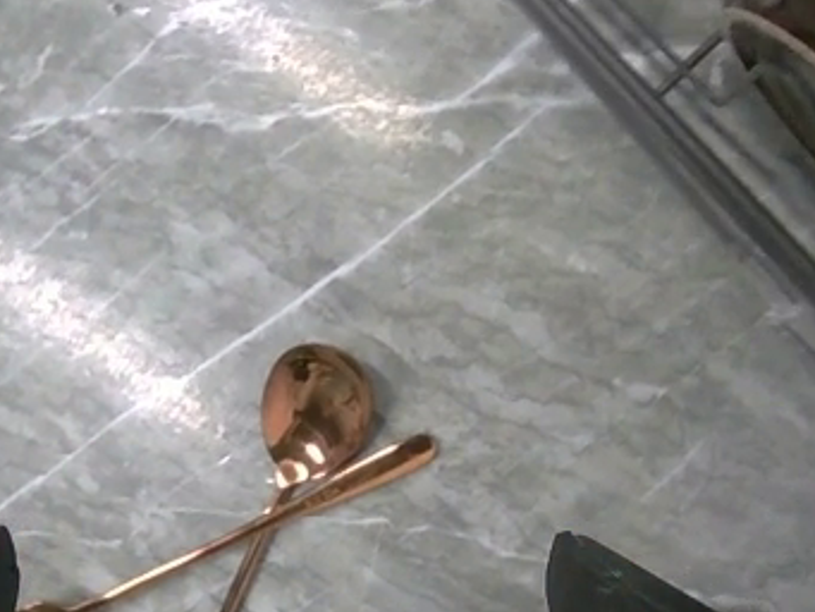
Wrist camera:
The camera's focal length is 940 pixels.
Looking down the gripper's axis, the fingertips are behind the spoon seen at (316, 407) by 5 in.
